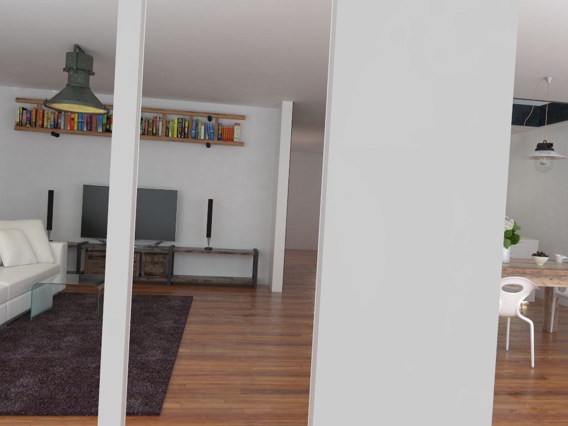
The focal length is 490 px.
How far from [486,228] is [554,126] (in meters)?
5.94

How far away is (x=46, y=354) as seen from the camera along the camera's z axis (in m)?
3.45

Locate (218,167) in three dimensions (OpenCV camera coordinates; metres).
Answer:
(-0.91, -0.63, 6.89)

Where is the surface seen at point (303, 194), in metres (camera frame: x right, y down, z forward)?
(0.49, -0.47, 12.70)

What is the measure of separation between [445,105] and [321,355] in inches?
46.0

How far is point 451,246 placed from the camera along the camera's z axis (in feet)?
6.87

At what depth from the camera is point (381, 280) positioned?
2060mm

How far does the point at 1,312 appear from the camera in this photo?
12.8ft

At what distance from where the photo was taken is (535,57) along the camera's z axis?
13.5ft

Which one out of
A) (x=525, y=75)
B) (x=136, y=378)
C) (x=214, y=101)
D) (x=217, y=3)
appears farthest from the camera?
(x=214, y=101)

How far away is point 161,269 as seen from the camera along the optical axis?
21.5 feet

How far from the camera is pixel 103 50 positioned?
15.1ft

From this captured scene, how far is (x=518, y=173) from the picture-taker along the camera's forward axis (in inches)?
310

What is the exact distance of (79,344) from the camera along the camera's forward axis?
12.2 ft

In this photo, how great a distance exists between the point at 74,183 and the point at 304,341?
4.15 m

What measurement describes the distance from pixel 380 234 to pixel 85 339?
9.21 ft

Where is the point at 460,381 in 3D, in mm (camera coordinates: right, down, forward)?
(757, 724, 2116)

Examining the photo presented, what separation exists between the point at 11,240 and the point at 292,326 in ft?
9.37

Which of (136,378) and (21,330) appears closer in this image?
(136,378)

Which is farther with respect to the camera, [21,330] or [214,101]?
[214,101]

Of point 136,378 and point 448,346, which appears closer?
point 448,346

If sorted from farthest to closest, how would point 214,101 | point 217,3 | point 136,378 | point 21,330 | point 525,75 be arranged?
point 214,101
point 525,75
point 21,330
point 217,3
point 136,378

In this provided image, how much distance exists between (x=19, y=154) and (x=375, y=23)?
5972 mm
